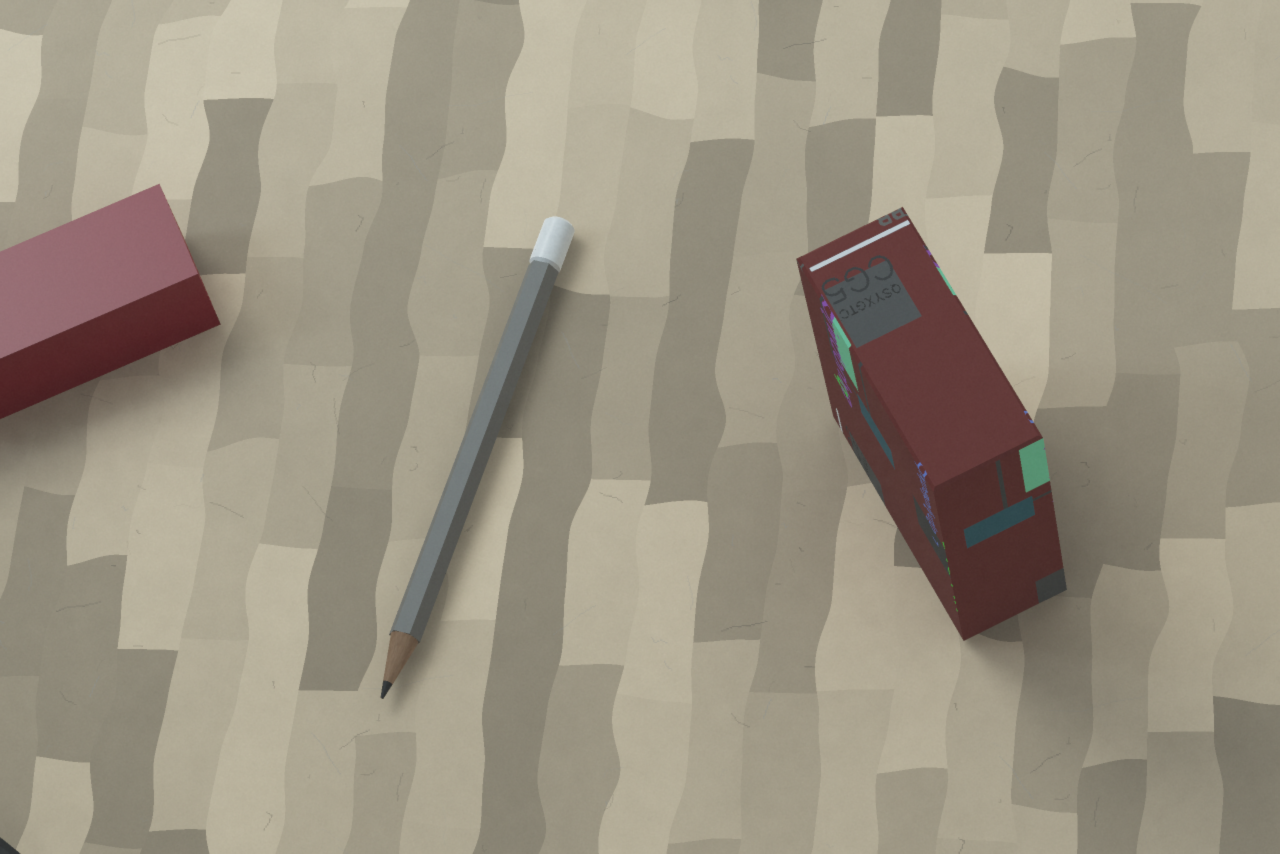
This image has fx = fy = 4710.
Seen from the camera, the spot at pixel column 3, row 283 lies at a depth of 121.3 cm.
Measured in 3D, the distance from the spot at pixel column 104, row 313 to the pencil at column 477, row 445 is 10.2 cm.
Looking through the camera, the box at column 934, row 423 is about 109.2 cm away.
